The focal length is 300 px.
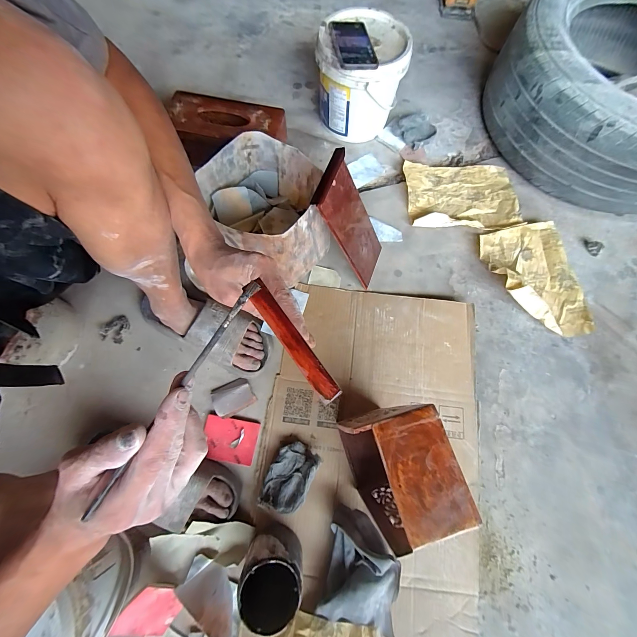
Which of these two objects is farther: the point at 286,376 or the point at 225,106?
the point at 225,106

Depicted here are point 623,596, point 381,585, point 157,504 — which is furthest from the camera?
point 623,596

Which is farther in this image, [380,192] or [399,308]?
[380,192]

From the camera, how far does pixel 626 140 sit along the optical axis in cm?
56.4

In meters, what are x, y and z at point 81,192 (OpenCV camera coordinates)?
(-0.186, -0.099, 0.234)

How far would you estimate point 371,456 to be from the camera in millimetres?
532

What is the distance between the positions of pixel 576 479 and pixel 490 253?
0.479 m

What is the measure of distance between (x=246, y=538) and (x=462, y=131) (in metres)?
1.053

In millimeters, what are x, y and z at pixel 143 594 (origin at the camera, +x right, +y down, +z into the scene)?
(-247, 390, 420)

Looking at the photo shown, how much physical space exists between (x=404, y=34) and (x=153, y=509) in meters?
0.915

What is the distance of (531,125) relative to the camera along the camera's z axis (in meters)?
0.661

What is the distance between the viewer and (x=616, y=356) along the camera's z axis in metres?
0.624

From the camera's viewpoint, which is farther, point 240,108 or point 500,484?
point 240,108

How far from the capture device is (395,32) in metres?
0.647

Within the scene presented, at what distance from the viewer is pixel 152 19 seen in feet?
2.902

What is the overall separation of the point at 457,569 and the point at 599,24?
136.0 cm

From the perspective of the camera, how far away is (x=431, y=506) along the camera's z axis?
0.967 ft

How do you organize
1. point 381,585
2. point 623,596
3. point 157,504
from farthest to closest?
point 623,596 → point 381,585 → point 157,504

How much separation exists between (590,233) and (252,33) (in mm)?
1083

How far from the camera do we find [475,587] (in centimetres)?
50.0

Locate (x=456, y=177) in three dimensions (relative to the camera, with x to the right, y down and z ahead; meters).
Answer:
(0.349, -0.357, 0.753)

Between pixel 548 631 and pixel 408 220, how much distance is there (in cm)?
79.4

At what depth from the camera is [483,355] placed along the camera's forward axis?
0.621 m
